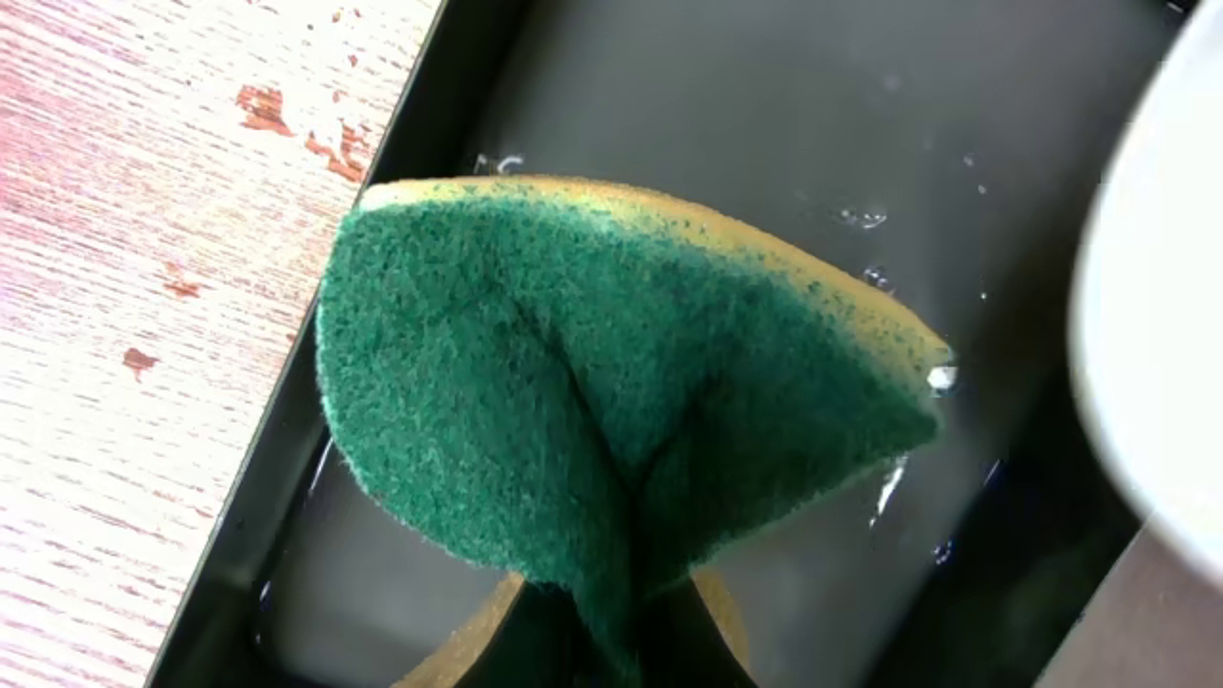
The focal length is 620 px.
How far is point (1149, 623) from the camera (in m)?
0.198
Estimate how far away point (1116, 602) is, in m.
0.198
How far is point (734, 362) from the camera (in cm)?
7.0
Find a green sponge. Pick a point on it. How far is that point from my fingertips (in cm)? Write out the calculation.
Where the fingertips would meet: at (606, 565), depth ≈ 9.5 cm
Green sponge: at (614, 379), depth ≈ 7.3 cm
Forward = object depth - fingertip depth = 7.3 - 9.5 = -2.2 cm
Right of the fingertips ≈ 0.1 cm
Down from the fingertips ≈ -3.0 cm
Distance = sqrt(forward^2 + right^2 + down^2) = sqrt((-2.2)^2 + 0.1^2 + (-3.0)^2) = 3.7 cm
